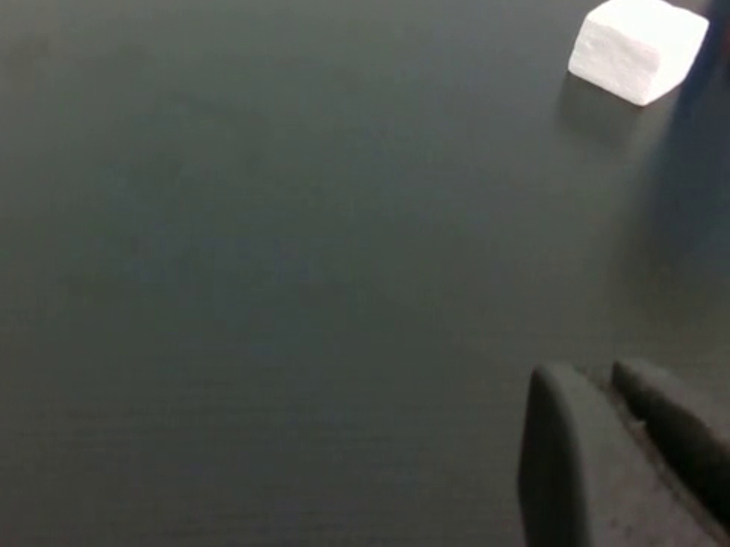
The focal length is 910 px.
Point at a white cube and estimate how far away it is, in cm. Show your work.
Position in the image: (637, 45)
Endpoints: (584, 22), (689, 70)
Apparent span = √((689 − 584)² + (70 − 22)²) = 115 px
Physical span ≈ 4.6 cm
Distance from the camera = focal length × physical span / apparent span = 910 × 4.6 / 115 = 36.4 cm
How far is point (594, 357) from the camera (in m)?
0.254
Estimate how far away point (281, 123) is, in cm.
33.5
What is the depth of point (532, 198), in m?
0.308
